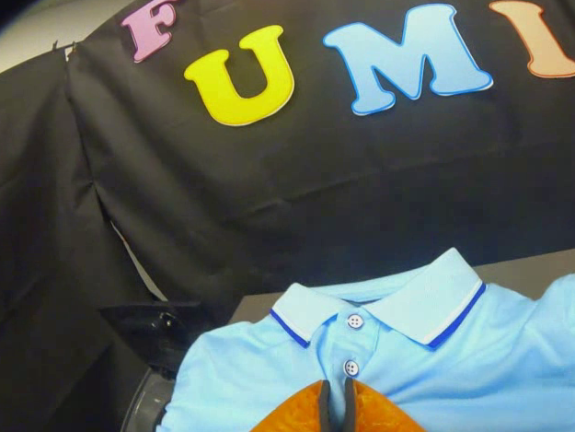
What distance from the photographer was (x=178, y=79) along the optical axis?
2.677 ft

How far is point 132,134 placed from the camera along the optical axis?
0.876 meters

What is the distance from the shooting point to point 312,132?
0.770 meters

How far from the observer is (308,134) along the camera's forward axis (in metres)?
0.777

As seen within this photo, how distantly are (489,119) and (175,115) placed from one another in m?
0.862

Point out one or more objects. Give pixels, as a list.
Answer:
- dark board [556,268]

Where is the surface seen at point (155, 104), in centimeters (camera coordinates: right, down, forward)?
(-43.8, -42.3, 84.7)

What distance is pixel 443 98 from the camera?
23.41 inches

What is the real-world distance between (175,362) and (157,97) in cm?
85.5

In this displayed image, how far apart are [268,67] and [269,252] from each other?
629 mm

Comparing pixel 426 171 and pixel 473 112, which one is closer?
pixel 473 112

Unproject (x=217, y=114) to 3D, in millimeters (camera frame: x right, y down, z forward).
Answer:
(-214, -345, 832)

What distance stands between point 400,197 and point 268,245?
1.392 feet

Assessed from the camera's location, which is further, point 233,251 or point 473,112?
point 233,251

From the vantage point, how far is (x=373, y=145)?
0.721 meters

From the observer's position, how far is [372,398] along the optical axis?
0.359 feet

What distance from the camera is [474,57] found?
0.510 meters
